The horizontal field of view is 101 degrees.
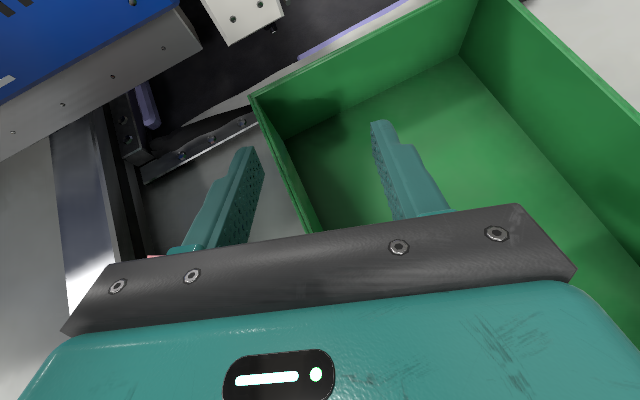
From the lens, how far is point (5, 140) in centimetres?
25.6

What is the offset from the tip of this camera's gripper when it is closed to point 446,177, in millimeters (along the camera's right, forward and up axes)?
(125, 105, -7)

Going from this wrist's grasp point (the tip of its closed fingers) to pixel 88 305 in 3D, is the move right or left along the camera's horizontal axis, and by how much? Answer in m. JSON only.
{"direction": "left", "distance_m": 0.054}

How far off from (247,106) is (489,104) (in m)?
0.259

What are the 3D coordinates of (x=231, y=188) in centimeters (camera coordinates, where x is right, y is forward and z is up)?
(-3.9, 11.8, 0.5)

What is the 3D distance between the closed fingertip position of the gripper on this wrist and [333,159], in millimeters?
134

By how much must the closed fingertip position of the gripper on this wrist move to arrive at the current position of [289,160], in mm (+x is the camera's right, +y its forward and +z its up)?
(-27, 115, 11)

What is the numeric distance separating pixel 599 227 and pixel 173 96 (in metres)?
0.465

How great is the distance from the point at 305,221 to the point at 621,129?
8.64 inches

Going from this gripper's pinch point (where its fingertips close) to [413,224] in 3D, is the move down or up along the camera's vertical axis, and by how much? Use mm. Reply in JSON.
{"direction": "down", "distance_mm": 34}

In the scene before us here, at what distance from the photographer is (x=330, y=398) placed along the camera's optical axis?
40 millimetres

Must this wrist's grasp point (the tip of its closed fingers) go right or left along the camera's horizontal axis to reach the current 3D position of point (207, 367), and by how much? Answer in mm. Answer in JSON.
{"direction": "left", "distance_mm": 17}

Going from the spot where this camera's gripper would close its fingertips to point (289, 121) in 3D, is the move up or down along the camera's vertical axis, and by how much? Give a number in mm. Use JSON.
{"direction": "up", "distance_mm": 53}

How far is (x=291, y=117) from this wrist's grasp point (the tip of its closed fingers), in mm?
136

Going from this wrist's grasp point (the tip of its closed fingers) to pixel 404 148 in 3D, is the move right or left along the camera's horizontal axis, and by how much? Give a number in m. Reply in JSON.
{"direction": "right", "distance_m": 0.039}

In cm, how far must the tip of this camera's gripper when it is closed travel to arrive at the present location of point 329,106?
14.9

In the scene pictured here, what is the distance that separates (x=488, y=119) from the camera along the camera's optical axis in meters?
0.264

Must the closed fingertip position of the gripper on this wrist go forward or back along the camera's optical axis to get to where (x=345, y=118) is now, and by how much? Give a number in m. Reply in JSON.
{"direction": "forward", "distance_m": 0.144}

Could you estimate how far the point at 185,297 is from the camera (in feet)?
0.202

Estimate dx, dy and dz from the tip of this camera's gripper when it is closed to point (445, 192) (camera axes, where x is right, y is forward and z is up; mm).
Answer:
(122, 101, -21)
